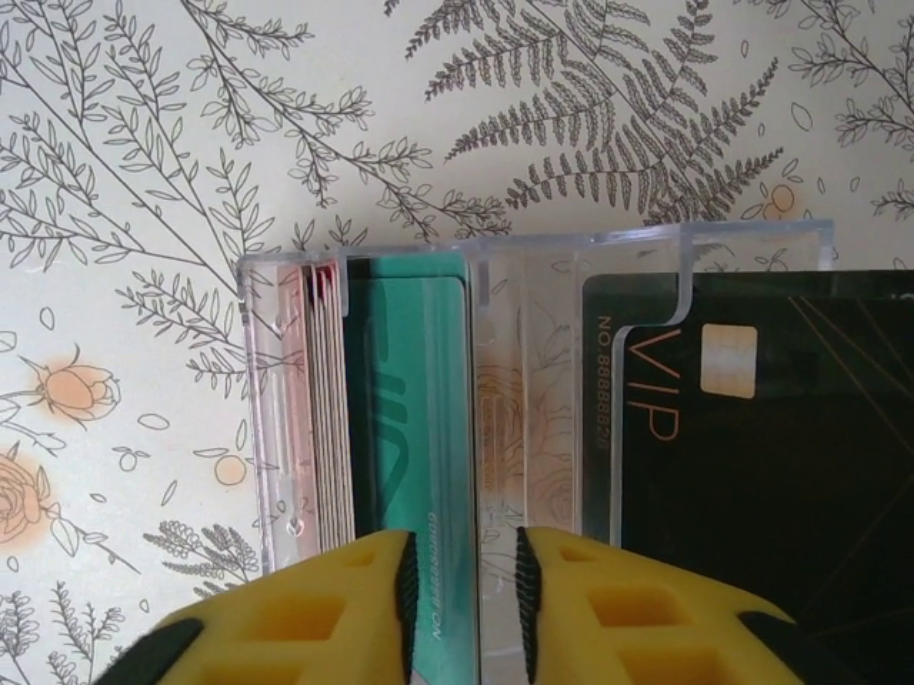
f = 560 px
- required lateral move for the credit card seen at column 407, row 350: left
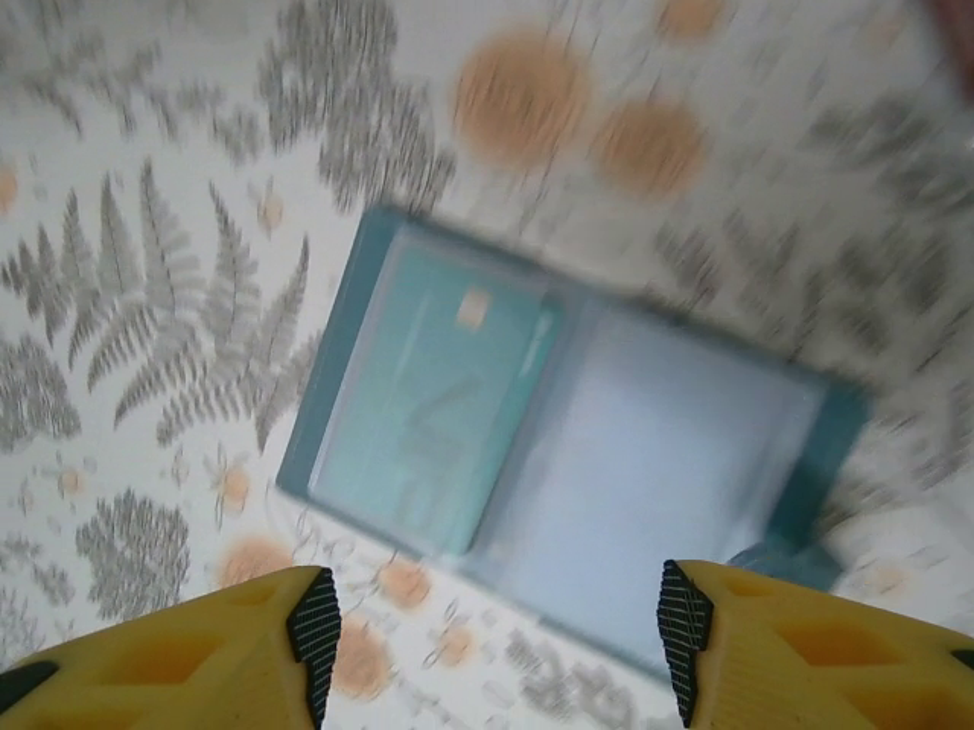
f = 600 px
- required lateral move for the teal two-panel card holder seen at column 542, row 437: right
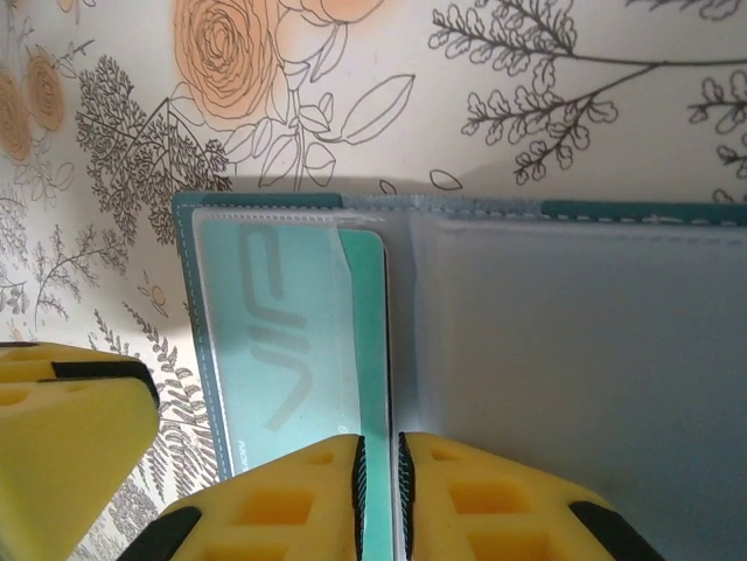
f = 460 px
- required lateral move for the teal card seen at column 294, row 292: left
